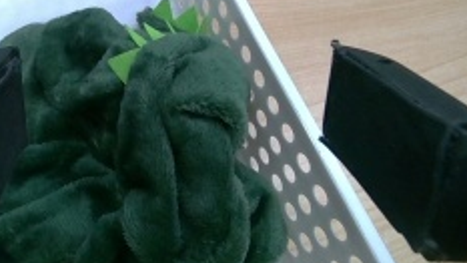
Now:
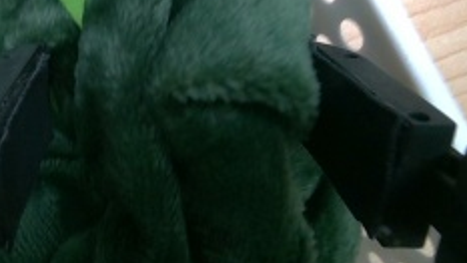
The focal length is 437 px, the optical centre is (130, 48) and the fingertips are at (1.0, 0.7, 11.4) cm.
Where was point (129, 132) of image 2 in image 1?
[150, 129]
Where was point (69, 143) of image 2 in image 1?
[102, 165]
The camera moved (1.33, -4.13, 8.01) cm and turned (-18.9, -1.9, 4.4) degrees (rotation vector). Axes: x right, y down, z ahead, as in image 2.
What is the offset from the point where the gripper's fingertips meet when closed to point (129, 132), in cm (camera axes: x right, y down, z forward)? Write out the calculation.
Same point in image 1: (150, 129)
Lens distortion: small
Without the rotation = (150, 129) rotated by (18.9, 1.9, -4.4) degrees = (165, -19)
Parallax in y = -19 - 132 = -151 px
Pixels from centre = -19 - 48 = -67 px
Depth = (focal length * move down - pixels from centre * move ahead) / parallax = (437 * (-4.13) - (-67) * 8.01) / (-151) = (-1804.81 - (-536.67)) / (-151) = -1268.14 / (-151) = 8.4 cm
Right of the camera = (x - centre x) * depth / focal length = (129 - 130) * 8.4 / 437 = 0.0 cm
Down from the camera = (y - centre y) * depth / focal length = (132 - 48) * 8.4 / 437 = 1.6 cm
Offset = (right, down, depth) - fingertips = (0.0, 1.6, 8.4) - (1.0, 0.7, 11.4) = (-1.0, 0.9, -3.0) cm
Would closing now pinch that exact spot? maybe
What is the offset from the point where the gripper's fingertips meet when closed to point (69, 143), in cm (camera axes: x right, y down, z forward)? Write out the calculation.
Same point in image 1: (102, 165)
Lens distortion: small
Without the rotation = (102, 165) rotated by (18.9, 1.9, -4.4) degrees = (121, 19)
Parallax in y = 19 - 143 = -124 px
Pixels from centre = 19 - 48 = -29 px
Depth = (focal length * move down - pixels from centre * move ahead) / parallax = (437 * (-4.13) - (-29) * 8.01) / (-124) = (-1804.81 - (-232.29)) / (-124) = -1572.52 / (-124) = 12.7 cm
Right of the camera = (x - centre x) * depth / focal length = (69 - 130) * 12.7 / 437 = -1.8 cm
Down from the camera = (y - centre y) * depth / focal length = (143 - 48) * 12.7 / 437 = 2.8 cm
Offset = (right, down, depth) - fingertips = (-1.8, 2.8, 12.7) - (1.0, 0.7, 11.4) = (-2.8, 2.1, 1.3) cm
Would closing now pinch that exact spot? no
